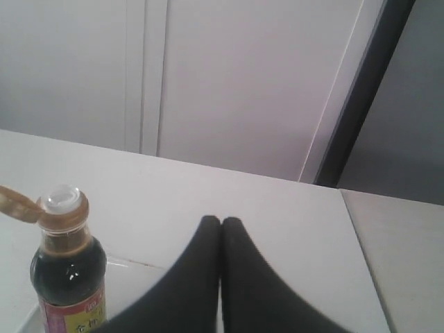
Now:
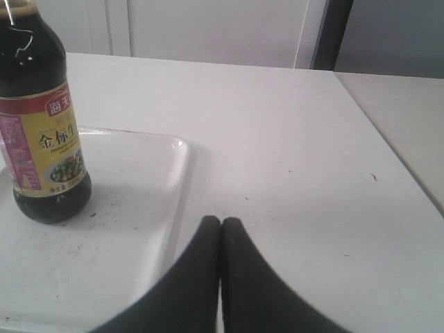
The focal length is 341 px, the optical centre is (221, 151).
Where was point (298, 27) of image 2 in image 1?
[312, 118]
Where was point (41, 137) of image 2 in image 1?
[77, 327]
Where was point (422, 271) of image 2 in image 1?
out of view
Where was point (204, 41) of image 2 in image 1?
[224, 120]
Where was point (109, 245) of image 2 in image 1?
out of view
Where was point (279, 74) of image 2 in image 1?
[288, 188]
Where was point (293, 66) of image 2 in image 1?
[305, 151]
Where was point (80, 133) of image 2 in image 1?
[105, 262]
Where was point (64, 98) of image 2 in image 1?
[99, 295]
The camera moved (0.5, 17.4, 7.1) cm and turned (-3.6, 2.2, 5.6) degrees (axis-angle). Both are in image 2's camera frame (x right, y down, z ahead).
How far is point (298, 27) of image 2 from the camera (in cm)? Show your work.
In image 1: (312, 118)
Lens distortion: small
Corrected for the turn = (312, 118) rotated by (3.6, -2.2, -5.6) degrees = (294, 89)
Shift in y = 89 - 27 = 62 px
Pixels from centre = 89 - 151 = -62 px
Depth = (focal length * move down - pixels from centre * move ahead) / shift = (341 * 17.4 - (-62) * 7.1) / 62 = (5933.4 - (-440.2)) / 62 = 6373.6 / 62 = 102.8 cm
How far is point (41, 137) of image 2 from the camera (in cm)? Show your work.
In image 1: (77, 327)
Lens distortion: small
Corrected for the turn = (77, 327) rotated by (3.6, -2.2, -5.6) degrees = (83, 317)
Shift in y = 317 - 137 = 180 px
Pixels from centre = 317 - 151 = 166 px
Depth = (focal length * move down - pixels from centre * move ahead) / shift = (341 * 17.4 - 166 * 7.1) / 180 = (5933.4 - 1178.6) / 180 = 4754.8 / 180 = 26.4 cm
